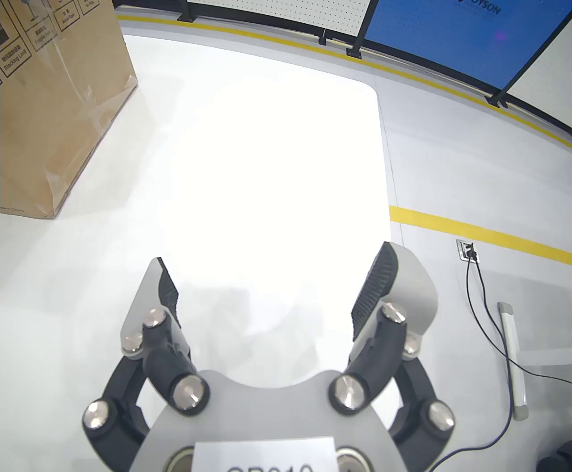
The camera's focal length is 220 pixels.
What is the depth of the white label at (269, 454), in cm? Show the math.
Physical size ≈ 3.2 cm
Opposite edges: (193, 454), (335, 454)
Size in pixels = 335 − 193 = 142 px
Distance = focal length × physical size / size in pixels = 220 × 3.2 / 142 = 5.0 cm
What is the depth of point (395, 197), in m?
1.165
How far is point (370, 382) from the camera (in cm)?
5.9
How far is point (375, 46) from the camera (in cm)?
182.8
